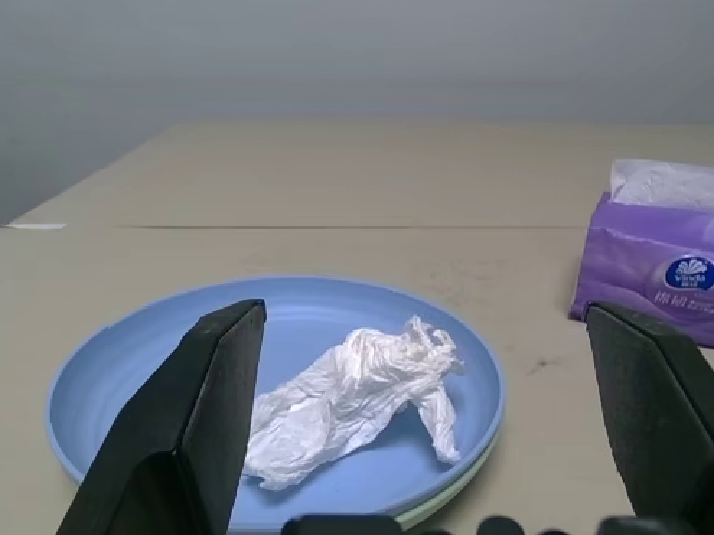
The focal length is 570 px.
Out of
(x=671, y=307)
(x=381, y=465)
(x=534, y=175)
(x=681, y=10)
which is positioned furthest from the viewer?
(x=681, y=10)

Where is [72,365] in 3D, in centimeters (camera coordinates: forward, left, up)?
(25.8, 12.7, -4.4)

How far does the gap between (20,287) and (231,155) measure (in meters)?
0.443

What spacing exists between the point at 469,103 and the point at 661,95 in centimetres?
51.6

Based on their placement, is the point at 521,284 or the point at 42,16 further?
the point at 42,16

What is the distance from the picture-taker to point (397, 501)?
178mm

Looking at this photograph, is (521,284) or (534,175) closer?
(521,284)

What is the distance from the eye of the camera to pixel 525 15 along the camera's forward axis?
4.645ft

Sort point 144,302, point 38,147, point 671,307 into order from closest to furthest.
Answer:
point 671,307 < point 144,302 < point 38,147

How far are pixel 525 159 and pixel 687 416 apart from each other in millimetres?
734

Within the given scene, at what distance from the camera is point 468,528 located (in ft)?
0.682

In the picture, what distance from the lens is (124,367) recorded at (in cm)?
28.1

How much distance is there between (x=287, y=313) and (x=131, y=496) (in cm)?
26.0

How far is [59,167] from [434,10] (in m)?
1.088

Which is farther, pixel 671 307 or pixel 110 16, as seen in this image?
pixel 110 16

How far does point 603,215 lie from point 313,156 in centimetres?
51.8

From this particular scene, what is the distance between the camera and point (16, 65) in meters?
1.493

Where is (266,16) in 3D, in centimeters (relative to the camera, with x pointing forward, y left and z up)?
(144.0, 22.6, 62.7)

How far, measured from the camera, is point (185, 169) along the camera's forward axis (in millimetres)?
737

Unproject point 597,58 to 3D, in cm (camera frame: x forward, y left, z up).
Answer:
(145.0, -62.7, 54.5)

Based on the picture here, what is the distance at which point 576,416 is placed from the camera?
267 mm

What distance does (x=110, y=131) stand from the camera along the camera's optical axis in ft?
5.095

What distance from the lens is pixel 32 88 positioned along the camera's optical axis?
1.515m
